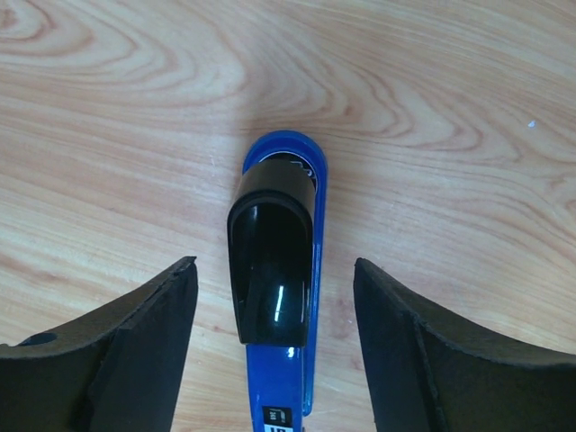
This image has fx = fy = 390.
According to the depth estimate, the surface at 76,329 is 0.078 metres from the camera.
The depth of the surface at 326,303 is 0.196 metres.
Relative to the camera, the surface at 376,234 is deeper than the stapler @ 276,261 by 0.060 metres.
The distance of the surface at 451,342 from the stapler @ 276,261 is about 0.059 metres.
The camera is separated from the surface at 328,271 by 0.190 metres.
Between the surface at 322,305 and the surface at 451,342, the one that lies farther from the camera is the surface at 322,305.
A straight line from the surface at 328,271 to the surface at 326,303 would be 0.018 metres long.
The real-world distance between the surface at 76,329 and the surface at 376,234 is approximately 0.135 metres.
